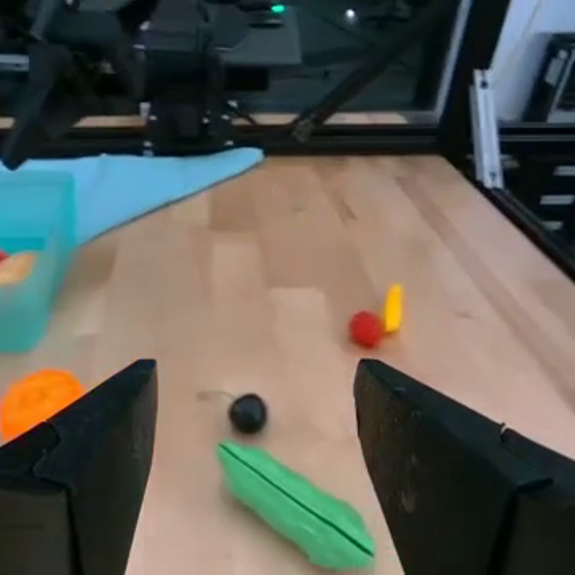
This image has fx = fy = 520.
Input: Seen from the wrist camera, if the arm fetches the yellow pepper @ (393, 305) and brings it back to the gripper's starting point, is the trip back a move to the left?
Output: yes
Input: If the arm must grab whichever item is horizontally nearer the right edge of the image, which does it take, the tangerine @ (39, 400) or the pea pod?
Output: the pea pod
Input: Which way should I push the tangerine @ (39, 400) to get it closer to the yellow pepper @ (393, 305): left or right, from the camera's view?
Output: right
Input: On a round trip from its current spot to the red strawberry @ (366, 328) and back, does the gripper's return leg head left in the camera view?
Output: yes
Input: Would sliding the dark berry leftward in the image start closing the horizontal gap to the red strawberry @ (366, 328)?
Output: no
